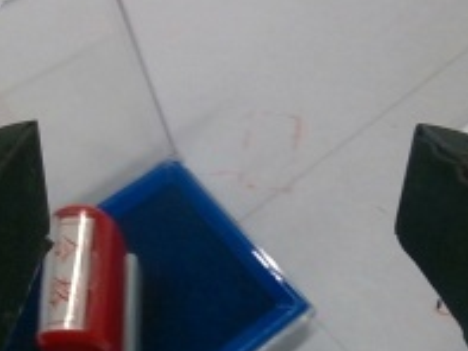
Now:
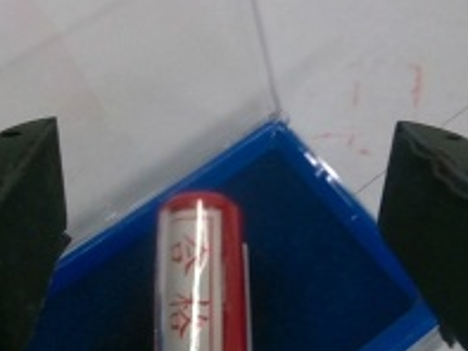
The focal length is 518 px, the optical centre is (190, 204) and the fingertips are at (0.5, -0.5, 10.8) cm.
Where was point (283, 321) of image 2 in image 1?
[170, 320]
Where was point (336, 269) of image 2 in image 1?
[216, 278]
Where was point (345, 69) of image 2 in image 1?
[239, 120]
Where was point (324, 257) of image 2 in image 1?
[207, 269]
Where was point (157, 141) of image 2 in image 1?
[79, 180]
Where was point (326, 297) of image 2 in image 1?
[206, 301]
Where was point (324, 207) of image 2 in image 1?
[209, 229]
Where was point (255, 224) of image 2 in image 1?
[151, 242]
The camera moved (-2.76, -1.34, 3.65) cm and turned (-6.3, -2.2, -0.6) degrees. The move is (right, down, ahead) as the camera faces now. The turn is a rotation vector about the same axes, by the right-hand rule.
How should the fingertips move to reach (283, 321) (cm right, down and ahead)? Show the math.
Same point in image 1: (170, 320)
Lens distortion: small
Without the rotation = (170, 320) rotated by (6.3, 2.2, 0.6) degrees = (189, 261)
Parallax in x = 189 - 283 = -94 px
Pixels from centre = 189 - 190 = -1 px
Depth = (focal length * move right - pixels from centre * move ahead) / parallax = (518 * (-2.76) - (-1) * 3.65) / (-94) = (-1429.68 - (-3.65)) / (-94) = -1426.03 / (-94) = 15.2 cm
Right of the camera = (x - centre x) * depth / focal length = (283 - 190) * 15.2 / 518 = 2.7 cm
Down from the camera = (y - centre y) * depth / focal length = (321 - 204) * 15.2 / 518 = 3.4 cm
From the fingertips = (right, down, depth) - fingertips = (2.7, 3.4, 15.2) - (0.5, -0.5, 10.8) = (2.2, 3.9, 4.4) cm
If I closed now, would that point be between the fingertips? no
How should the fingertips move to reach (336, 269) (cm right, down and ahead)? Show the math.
Same point in image 1: (216, 278)
Lens distortion: small
Without the rotation = (216, 278) rotated by (6.3, 2.2, 0.6) degrees = (235, 221)
Parallax in x = 235 - 336 = -101 px
Pixels from centre = 235 - 190 = 45 px
Depth = (focal length * move right - pixels from centre * move ahead) / parallax = (518 * (-2.76) - 45 * 3.65) / (-101) = (-1429.68 - 164.25) / (-101) = -1593.93 / (-101) = 15.8 cm
Right of the camera = (x - centre x) * depth / focal length = (336 - 190) * 15.8 / 518 = 4.5 cm
Down from the camera = (y - centre y) * depth / focal length = (269 - 204) * 15.8 / 518 = 2.0 cm
From the fingertips = (right, down, depth) - fingertips = (4.5, 2.0, 15.8) - (0.5, -0.5, 10.8) = (4.0, 2.5, 5.0) cm
If I closed now, would that point be between the fingertips? no
